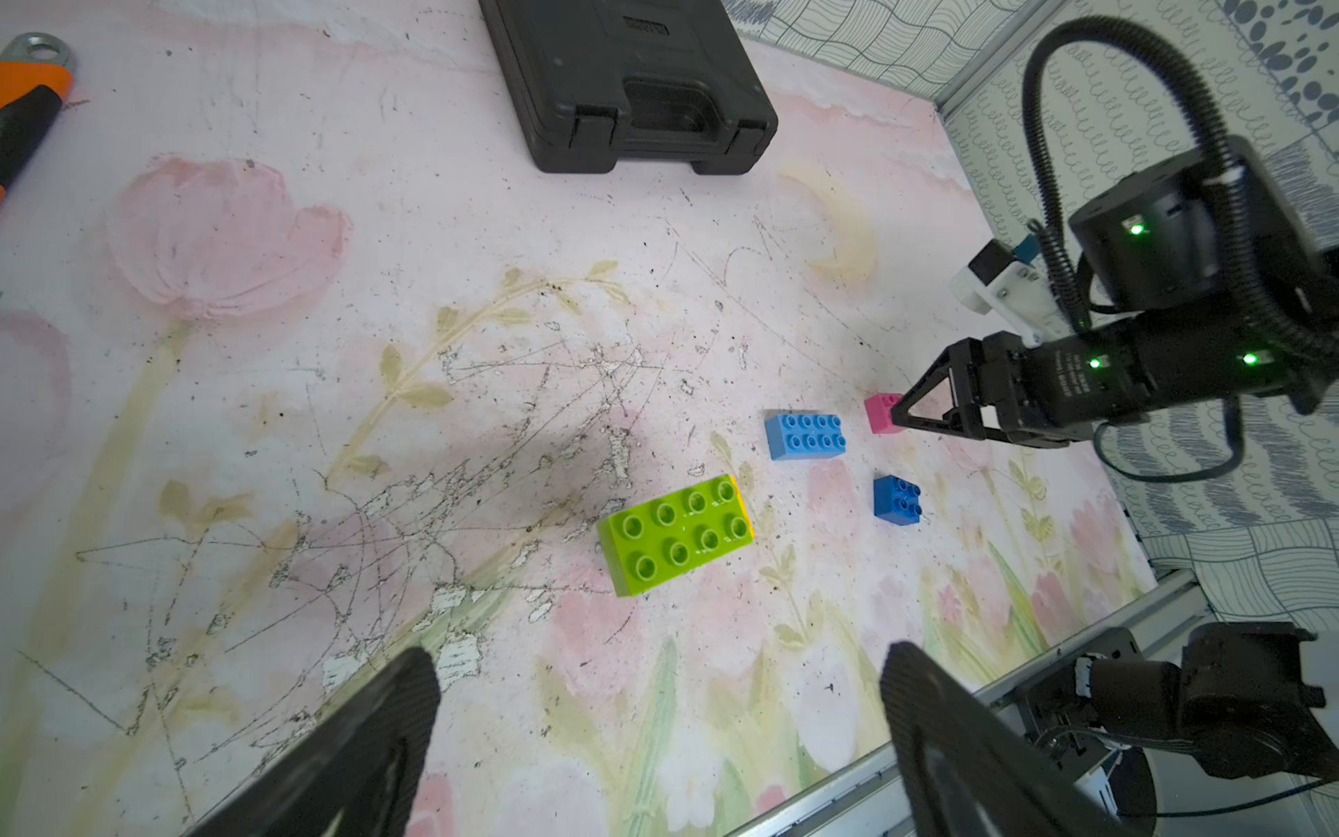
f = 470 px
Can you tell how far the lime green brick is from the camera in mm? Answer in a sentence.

The distance between the camera and the lime green brick comes out to 204 mm.

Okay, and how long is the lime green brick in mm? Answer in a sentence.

End to end, the lime green brick spans about 67 mm.

